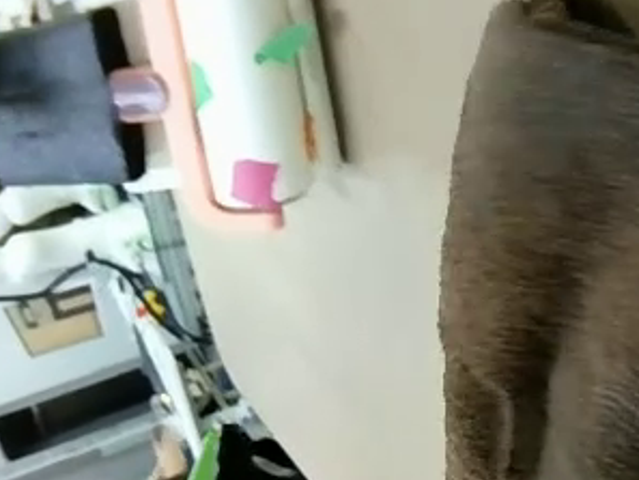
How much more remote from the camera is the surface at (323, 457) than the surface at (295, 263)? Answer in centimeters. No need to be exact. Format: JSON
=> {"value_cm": 9}
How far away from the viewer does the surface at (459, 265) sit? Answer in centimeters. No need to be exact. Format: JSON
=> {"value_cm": 16}
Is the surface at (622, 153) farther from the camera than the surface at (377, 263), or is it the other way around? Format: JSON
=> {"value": "surface at (377, 263)"}
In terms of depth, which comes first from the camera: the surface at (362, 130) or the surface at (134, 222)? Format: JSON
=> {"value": "surface at (362, 130)"}
